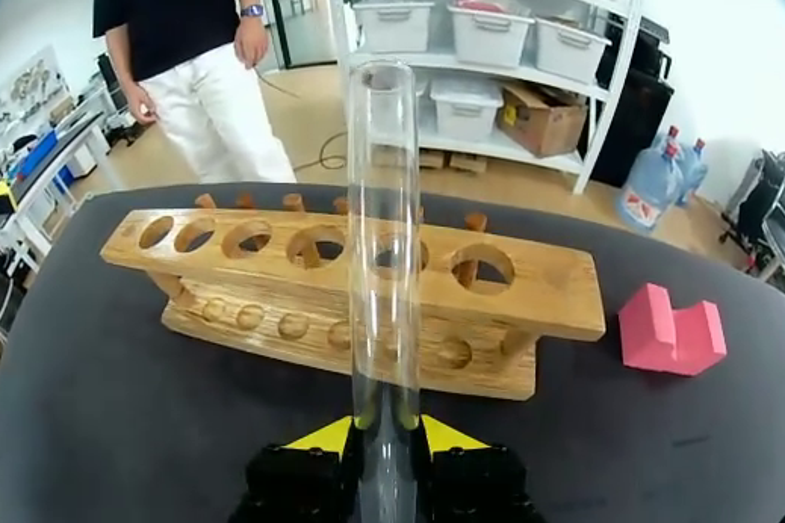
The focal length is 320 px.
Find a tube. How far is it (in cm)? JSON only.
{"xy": [383, 148], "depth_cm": 8.2}
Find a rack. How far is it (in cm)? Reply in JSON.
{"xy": [434, 56], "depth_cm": 95.7}
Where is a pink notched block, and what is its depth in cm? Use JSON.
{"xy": [663, 337], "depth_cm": 13.7}
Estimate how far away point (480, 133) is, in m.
1.242
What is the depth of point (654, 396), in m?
0.154
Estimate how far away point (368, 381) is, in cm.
9.1
